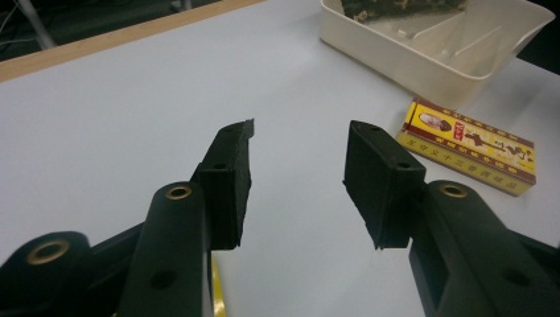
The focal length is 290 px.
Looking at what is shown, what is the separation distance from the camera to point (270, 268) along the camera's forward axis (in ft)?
0.663

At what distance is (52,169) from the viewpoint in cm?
23.4

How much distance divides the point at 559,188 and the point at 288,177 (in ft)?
0.874

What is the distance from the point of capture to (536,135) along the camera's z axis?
32.6 cm

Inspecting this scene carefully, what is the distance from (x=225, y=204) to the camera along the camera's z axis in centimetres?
8.3

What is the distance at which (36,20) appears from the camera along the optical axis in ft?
4.112

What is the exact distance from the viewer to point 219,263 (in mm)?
200

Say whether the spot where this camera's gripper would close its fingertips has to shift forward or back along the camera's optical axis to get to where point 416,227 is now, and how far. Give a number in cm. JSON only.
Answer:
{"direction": "back", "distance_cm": 3.0}

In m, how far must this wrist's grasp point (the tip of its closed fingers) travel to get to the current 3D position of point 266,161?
0.156

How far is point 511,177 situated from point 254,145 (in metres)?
0.234

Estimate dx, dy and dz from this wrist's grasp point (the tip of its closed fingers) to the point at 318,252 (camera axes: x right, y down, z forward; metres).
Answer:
(0.024, 0.075, 0.105)

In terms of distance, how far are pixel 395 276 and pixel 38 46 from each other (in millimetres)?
1871

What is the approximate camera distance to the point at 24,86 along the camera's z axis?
0.293 meters

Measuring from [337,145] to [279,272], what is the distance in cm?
13.7

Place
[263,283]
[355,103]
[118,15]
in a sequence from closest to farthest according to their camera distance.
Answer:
[263,283] → [355,103] → [118,15]

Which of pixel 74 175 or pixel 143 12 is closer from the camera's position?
pixel 74 175

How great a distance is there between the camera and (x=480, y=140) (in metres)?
0.274

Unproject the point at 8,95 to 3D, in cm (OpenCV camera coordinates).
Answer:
(-27.0, -6.3, 28.3)

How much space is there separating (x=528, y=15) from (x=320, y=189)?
1.069 feet

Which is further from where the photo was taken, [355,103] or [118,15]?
[118,15]

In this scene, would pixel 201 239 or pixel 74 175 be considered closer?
pixel 201 239

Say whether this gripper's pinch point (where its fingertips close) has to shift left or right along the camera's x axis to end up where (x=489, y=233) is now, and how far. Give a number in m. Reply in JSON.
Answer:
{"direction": "right", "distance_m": 0.039}

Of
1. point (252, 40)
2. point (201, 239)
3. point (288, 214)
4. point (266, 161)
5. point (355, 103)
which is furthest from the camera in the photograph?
point (252, 40)

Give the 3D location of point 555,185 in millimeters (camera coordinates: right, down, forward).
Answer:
(271, 26, 280)

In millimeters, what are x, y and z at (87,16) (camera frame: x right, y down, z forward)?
(-1088, -805, 1608)

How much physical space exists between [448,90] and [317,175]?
17.8 centimetres

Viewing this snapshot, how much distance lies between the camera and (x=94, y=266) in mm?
62
